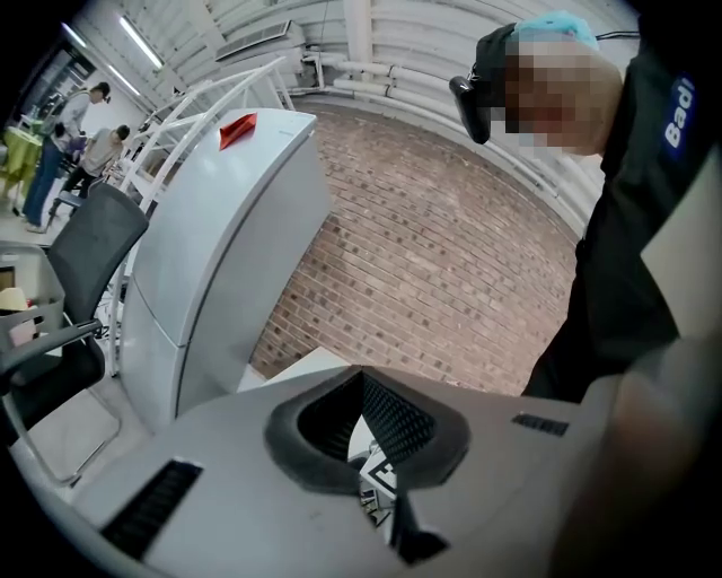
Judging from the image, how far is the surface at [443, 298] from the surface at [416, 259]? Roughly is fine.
Best guess: 275 millimeters.
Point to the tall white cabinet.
[216, 250]
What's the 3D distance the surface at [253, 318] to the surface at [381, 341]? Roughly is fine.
Estimated: 678 millimeters.
